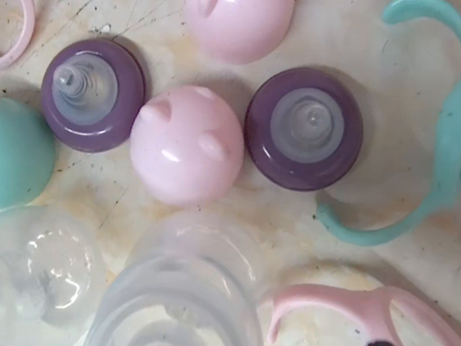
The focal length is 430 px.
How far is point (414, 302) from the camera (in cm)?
23.8
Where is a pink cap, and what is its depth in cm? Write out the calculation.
Location: (188, 144)
Endpoints: (186, 86), (186, 205)
Size in pixels = 205 − 86 = 119 px
Actual size ≈ 6.1 cm
Distance = focal length × actual size / size in pixels = 430 × 6.1 / 119 = 22.0 cm
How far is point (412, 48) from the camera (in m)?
0.261
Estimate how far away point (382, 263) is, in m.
0.250
